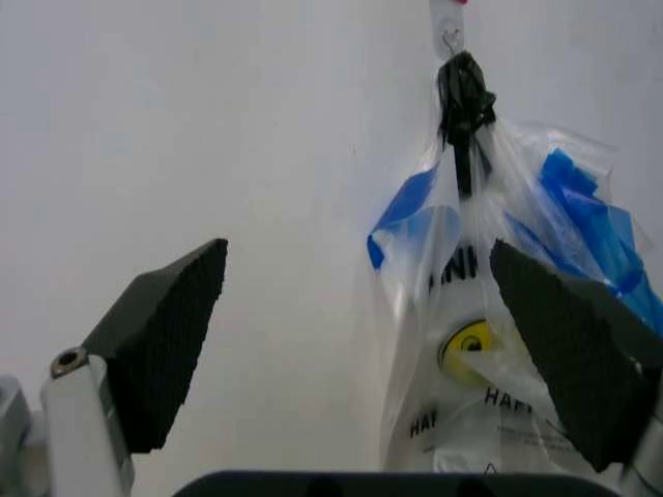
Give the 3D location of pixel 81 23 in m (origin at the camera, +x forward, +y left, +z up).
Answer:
(0.311, 0.231, 0.160)

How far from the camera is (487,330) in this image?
1.291 feet

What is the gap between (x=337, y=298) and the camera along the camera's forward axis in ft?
1.244

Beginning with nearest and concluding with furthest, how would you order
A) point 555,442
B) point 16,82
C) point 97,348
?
point 97,348, point 16,82, point 555,442

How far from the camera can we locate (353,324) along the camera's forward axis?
15.16 inches

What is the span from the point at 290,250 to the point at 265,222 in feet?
0.114

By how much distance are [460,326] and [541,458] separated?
0.149 metres

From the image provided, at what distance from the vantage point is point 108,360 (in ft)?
0.233

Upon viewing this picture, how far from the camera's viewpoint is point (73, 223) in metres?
0.318

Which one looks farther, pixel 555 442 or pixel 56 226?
pixel 555 442

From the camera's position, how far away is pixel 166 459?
0.348m

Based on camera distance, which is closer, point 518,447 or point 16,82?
point 16,82

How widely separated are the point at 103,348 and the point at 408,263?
0.923 feet

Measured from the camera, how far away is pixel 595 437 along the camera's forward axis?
0.079 metres

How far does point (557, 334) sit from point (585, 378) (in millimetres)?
11

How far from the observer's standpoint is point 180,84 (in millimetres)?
332

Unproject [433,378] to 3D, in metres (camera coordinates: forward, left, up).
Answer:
(0.400, -0.127, -0.115)

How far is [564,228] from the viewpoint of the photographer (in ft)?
1.160

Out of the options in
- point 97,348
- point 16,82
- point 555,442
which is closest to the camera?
point 97,348

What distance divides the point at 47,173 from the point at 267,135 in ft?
0.681

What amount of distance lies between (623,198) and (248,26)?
0.522 metres

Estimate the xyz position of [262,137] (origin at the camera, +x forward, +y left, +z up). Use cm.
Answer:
(35.2, 6.9, 8.9)

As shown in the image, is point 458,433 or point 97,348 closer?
point 97,348
